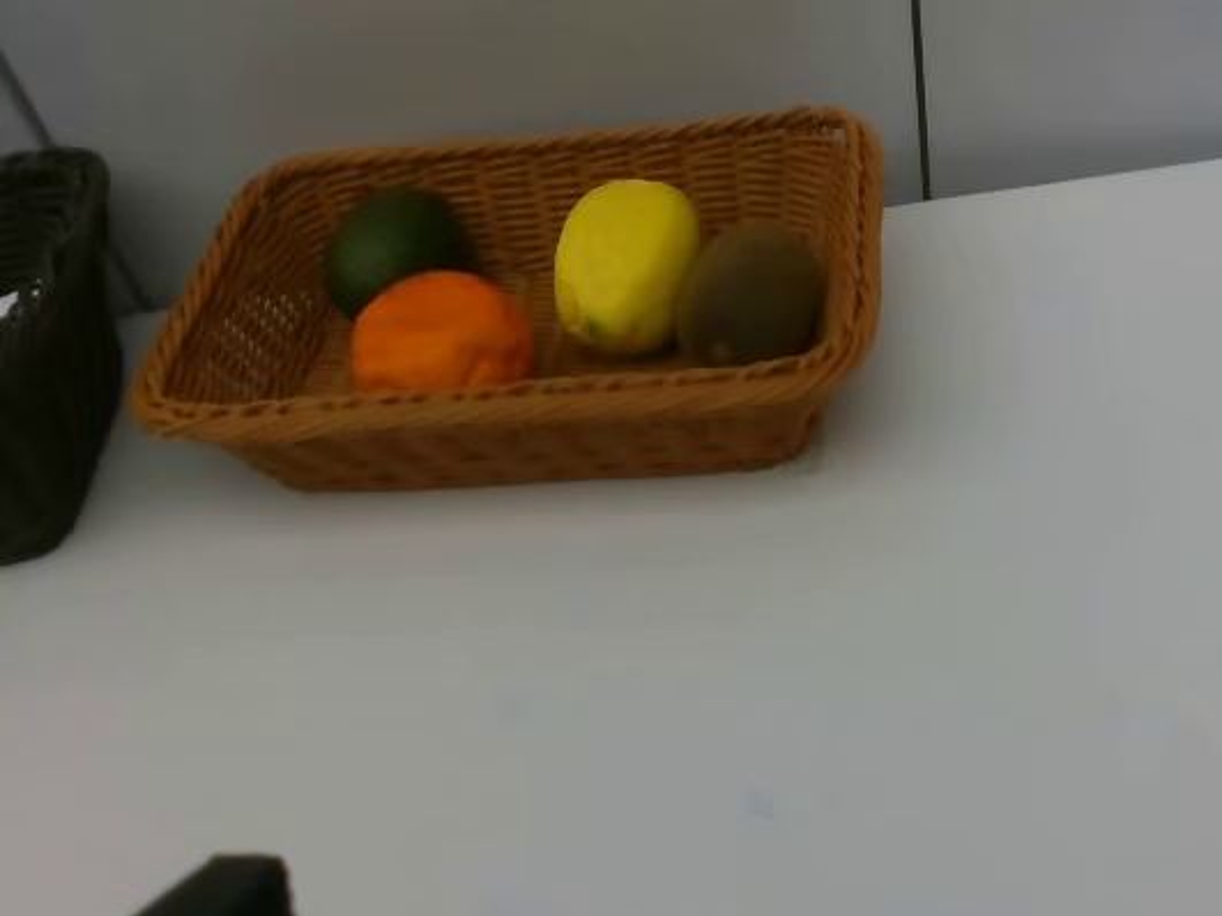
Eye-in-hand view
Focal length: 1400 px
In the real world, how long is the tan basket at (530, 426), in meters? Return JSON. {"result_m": 0.288}
